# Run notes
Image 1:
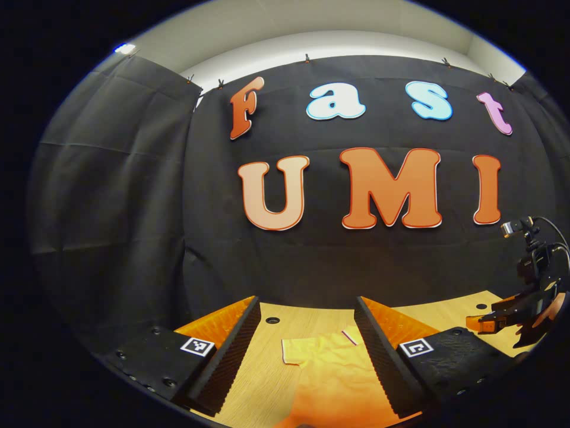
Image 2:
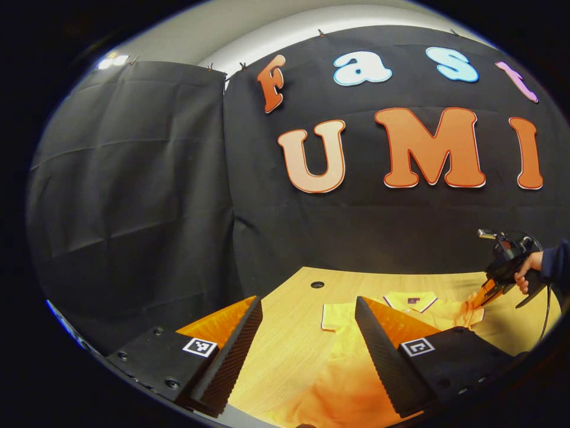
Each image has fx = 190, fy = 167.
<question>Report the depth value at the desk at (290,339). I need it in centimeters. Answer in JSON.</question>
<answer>{"value_cm": 39.6}</answer>
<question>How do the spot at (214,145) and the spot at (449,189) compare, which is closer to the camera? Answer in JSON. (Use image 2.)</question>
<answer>{"value": "spot at (449,189)"}</answer>
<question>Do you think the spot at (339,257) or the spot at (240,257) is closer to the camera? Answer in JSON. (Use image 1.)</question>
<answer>{"value": "spot at (339,257)"}</answer>
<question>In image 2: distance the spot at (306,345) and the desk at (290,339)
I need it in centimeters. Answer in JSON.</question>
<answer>{"value_cm": 4.9}</answer>
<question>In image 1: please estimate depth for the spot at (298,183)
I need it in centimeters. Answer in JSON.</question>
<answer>{"value_cm": 73.0}</answer>
